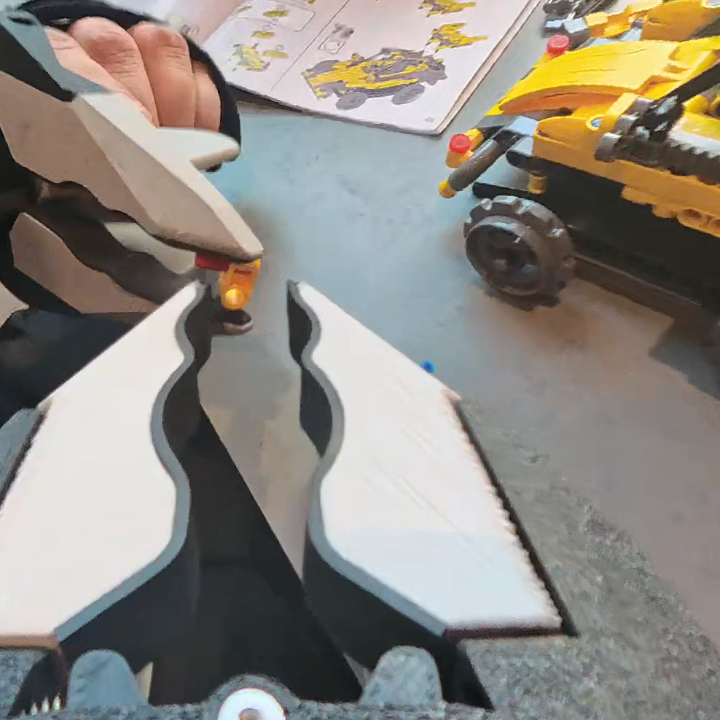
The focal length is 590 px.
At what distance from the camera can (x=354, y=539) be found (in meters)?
0.075

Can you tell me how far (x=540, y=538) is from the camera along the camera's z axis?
8.0cm

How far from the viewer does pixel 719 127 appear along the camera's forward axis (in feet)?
0.589

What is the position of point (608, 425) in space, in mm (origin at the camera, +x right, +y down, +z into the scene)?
(72, 19, 198)

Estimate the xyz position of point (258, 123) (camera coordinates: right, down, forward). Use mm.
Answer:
(-58, -129, 310)

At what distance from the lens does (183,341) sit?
0.108 metres

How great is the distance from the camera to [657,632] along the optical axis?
0.233ft

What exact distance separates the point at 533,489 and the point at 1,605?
0.069 metres

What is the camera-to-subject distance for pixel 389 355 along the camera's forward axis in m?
0.111

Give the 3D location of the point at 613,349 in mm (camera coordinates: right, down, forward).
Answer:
(79, -4, 211)

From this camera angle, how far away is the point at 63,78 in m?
0.141

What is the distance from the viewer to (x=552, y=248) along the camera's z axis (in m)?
0.198

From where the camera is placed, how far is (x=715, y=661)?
0.069m
